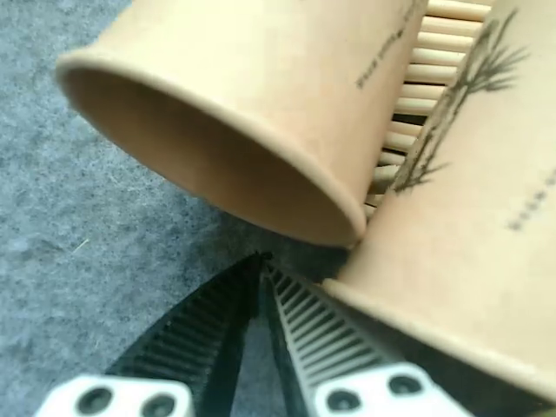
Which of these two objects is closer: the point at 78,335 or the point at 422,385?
the point at 422,385

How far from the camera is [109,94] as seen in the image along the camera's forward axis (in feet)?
0.28

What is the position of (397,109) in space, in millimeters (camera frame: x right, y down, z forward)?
(39, -32, 129)

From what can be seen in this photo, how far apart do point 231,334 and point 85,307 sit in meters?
0.07

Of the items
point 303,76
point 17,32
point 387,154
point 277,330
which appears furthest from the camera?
point 17,32

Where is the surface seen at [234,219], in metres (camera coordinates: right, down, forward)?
(-0.015, 0.004, 0.134)

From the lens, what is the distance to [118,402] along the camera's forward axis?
0.07 meters

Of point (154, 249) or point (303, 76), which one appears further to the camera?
point (154, 249)

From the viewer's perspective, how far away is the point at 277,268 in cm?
11.7

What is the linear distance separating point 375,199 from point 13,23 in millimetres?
149

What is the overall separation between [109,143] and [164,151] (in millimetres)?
47

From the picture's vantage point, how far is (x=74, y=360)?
0.436 feet

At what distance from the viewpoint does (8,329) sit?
0.445 feet

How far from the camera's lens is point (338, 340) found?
8.6cm

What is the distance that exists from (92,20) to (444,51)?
12.5 centimetres

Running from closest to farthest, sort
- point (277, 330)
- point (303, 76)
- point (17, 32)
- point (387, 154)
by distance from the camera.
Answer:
1. point (303, 76)
2. point (277, 330)
3. point (387, 154)
4. point (17, 32)

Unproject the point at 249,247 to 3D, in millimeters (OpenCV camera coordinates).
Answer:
(-9, 13, 133)

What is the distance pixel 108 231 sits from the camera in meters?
0.14

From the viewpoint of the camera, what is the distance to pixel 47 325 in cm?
13.5

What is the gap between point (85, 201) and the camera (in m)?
0.14

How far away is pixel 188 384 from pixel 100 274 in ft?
0.24

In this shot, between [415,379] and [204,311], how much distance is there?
0.168ft

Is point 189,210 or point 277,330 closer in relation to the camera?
point 277,330
